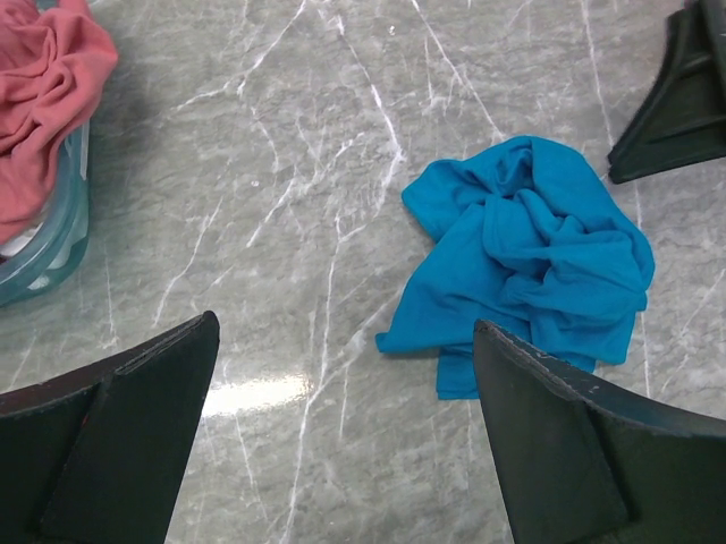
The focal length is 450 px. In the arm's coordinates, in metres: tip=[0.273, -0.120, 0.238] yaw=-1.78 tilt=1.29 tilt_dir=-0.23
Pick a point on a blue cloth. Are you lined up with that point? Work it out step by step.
Blue cloth: pixel (538, 255)
Going straight down, the gripper lands at: (327, 408)
Gap right in the image ≈ 0.137 m
Gap up in the image ≈ 0.091 m
Image right, in the arm's axes = (cos(yaw), sin(yaw)) = (cos(-1.78), sin(-1.78)) = (-0.208, -0.978)
Image up, in the arm's axes = (-sin(yaw), cos(yaw)) = (0.978, -0.208)
Move = gap right × image right + gap up × image up = 0.137 × (-0.208, -0.978) + 0.091 × (0.978, -0.208) = (0.061, -0.153) m
Target = tip + move = (0.273, -0.120) + (0.061, -0.153) = (0.334, -0.273) m
Length of the move = √(0.061² + (-0.153)²) = 0.165 m
Lined up (within 0.02 m)? 0.165 ≥ 0.02, so no
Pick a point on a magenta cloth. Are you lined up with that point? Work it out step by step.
Magenta cloth: pixel (59, 57)
Going straight down, the gripper lands at: (327, 408)
Gap right in the image ≈ -0.221 m
Gap up in the image ≈ 0.243 m
Image right, in the arm's axes = (cos(yaw), sin(yaw)) = (cos(-1.78), sin(-1.78)) = (-0.208, -0.978)
Image up, in the arm's axes = (-sin(yaw), cos(yaw)) = (0.978, -0.208)
Move = gap right × image right + gap up × image up = -0.221 × (-0.208, -0.978) + 0.243 × (0.978, -0.208) = (0.284, 0.166) m
Target = tip + move = (0.273, -0.120) + (0.284, 0.166) = (0.557, 0.046) m
Length of the move = √(0.284² + 0.166²) = 0.329 m
Lined up (within 0.02 m)? 0.329 ≥ 0.02, so no
